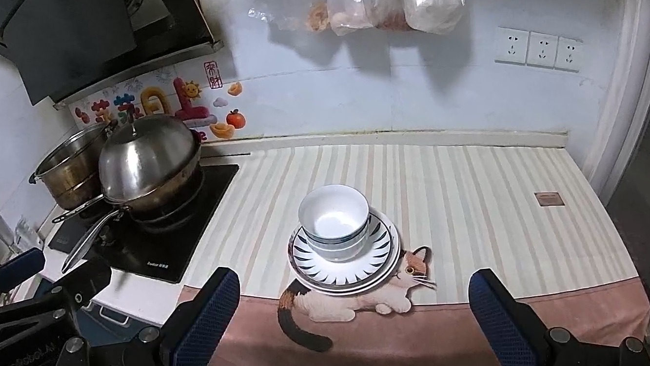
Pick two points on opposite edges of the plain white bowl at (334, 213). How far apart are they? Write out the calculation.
Actual span ≈ 11.9 cm
Edge pixels: (298, 214), (368, 214)
Span in pixels = 368 - 298 = 70 px
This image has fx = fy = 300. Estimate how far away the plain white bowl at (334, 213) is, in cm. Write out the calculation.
Depth = focal length * actual span / span in pixels = 300 * 11.9 / 70 = 51.0 cm
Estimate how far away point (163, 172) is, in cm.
57.6
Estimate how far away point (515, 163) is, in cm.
74.7
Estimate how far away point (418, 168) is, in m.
0.765
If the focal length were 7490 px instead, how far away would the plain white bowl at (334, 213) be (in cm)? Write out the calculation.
Depth = focal length * actual span / span in pixels = 7490 * 11.9 / 70 = 1273.3 cm
